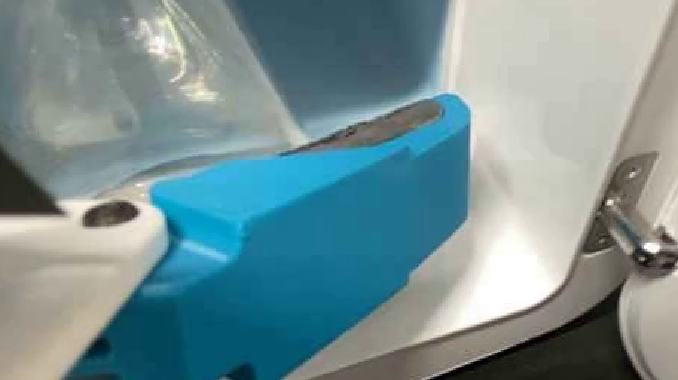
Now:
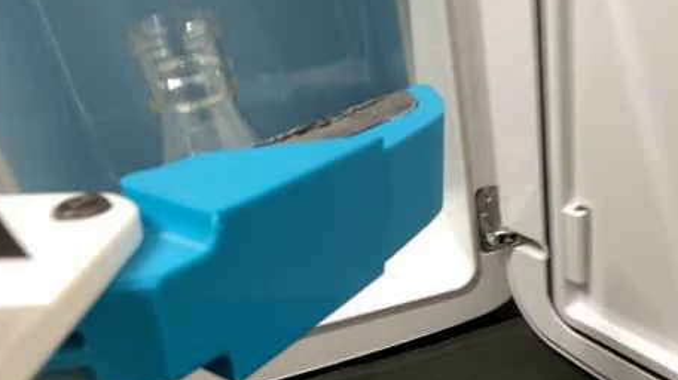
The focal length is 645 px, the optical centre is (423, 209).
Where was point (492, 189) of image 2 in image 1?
[646, 158]
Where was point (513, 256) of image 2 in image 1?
[663, 281]
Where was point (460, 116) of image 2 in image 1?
[668, 19]
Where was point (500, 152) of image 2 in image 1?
out of view
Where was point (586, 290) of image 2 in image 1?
out of view
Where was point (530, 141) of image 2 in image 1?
out of view
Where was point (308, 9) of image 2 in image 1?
out of view
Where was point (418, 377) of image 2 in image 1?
out of view
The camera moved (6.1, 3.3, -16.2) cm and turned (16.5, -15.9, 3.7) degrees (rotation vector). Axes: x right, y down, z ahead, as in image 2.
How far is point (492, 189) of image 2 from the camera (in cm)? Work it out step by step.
Match in image 1: (646, 158)
Lens distortion: small
Without the rotation = (646, 158) rotated by (-16.5, 15.9, -3.7) degrees = (883, 330)
Disparity in x = 883 - 492 = 391 px
Pixels from centre = 883 - 423 = 460 px
Depth = (focal length * move right - pixels from centre * move ahead) / disparity = (645 * 6.1 - 460 * (-16.2)) / 391 = (3934.5 - (-7452)) / 391 = 11386.5 / 391 = 29.1 cm
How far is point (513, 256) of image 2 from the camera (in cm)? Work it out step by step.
Match in image 1: (663, 281)
Lens distortion: small
Without the rotation = (663, 281) rotated by (-16.5, 15.9, -3.7) degrees = (943, 486)
Disparity in x = 943 - 513 = 430 px
Pixels from centre = 943 - 423 = 520 px
Depth = (focal length * move right - pixels from centre * move ahead) / disparity = (645 * 6.1 - 520 * (-16.2)) / 430 = (3934.5 - (-8424)) / 430 = 12358.5 / 430 = 28.7 cm
